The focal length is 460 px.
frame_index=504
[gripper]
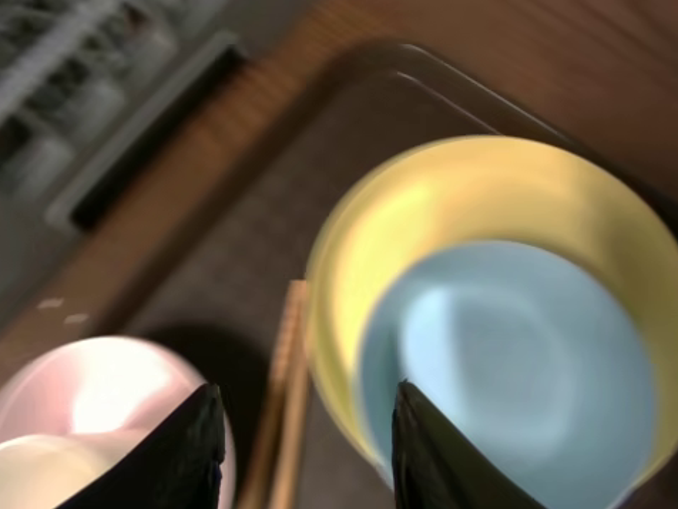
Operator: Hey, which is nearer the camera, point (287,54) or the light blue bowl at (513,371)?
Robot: light blue bowl at (513,371)
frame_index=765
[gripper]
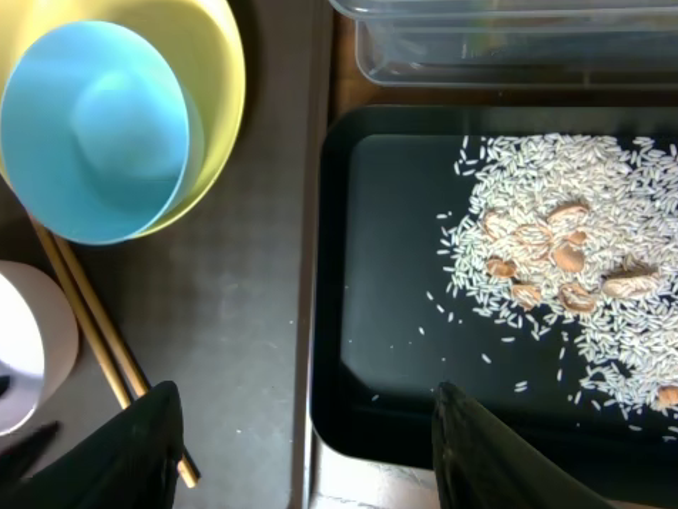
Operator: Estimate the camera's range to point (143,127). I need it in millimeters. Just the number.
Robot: 285
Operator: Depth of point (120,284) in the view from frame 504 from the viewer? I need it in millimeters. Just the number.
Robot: 261
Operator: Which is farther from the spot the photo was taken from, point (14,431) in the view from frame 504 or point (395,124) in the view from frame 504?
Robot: point (395,124) in the view from frame 504
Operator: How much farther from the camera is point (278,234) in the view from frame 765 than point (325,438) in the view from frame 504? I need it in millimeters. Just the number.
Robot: 45
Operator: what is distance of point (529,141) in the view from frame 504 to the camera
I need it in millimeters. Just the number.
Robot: 257
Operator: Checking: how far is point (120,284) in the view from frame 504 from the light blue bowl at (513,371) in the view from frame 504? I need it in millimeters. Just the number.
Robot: 221
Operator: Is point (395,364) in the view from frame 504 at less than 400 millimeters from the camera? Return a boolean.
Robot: true
